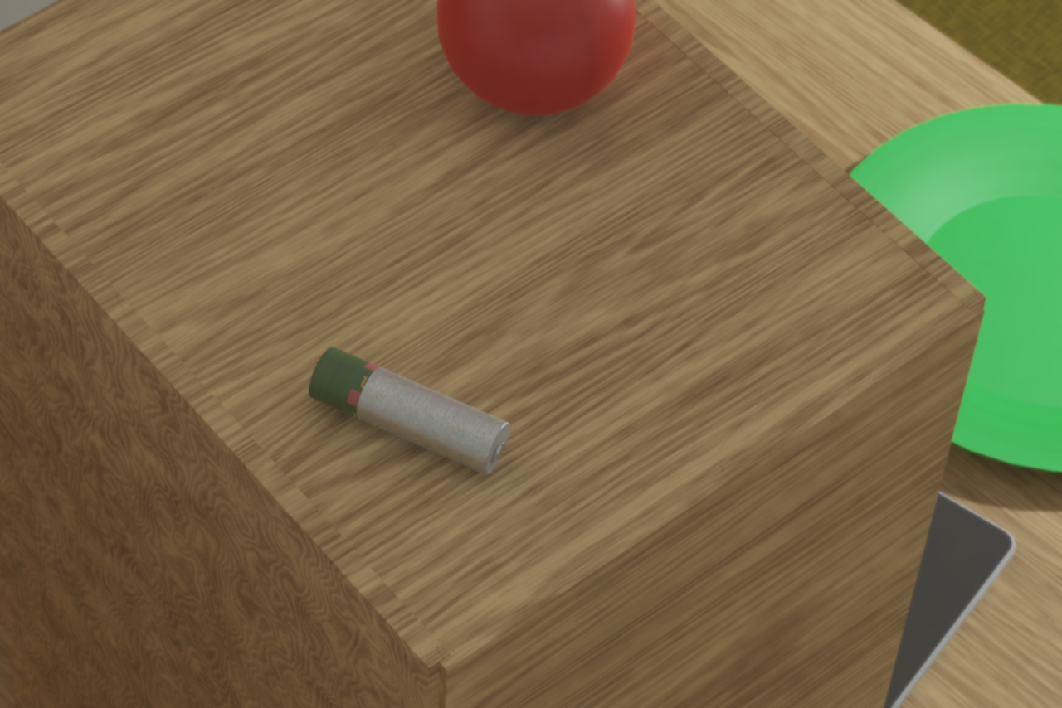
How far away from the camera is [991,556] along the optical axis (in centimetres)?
154.4

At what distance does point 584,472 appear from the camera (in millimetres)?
978

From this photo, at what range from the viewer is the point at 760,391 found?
1001 mm

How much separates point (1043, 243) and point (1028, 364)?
0.086 metres

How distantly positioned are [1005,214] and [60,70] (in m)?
0.751

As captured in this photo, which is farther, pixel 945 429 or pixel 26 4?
pixel 26 4

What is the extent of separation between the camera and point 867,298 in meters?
1.027

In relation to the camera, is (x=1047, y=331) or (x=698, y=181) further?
(x=1047, y=331)

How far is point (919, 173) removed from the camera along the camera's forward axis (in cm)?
169.2

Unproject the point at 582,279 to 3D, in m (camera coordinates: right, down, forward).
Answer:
(0.018, -0.025, 1.027)

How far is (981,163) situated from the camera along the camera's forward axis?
1.702m

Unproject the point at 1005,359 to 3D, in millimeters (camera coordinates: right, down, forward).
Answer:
(255, 3, 1627)

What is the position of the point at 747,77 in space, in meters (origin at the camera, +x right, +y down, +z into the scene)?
(0.126, -0.160, 1.750)

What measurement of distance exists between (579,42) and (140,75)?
0.534 feet

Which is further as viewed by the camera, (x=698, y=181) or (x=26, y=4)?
(x=26, y=4)

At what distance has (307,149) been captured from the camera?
1.058 m

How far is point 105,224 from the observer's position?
1.034 metres

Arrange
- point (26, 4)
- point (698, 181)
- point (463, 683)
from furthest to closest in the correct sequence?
1. point (26, 4)
2. point (698, 181)
3. point (463, 683)

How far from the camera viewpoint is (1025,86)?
8.700 feet

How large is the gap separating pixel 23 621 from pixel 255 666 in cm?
27.0

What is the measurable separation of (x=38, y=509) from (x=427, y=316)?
26.0 cm

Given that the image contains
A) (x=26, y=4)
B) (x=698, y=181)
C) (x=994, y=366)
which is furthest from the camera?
(x=994, y=366)

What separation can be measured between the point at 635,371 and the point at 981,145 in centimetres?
74.6
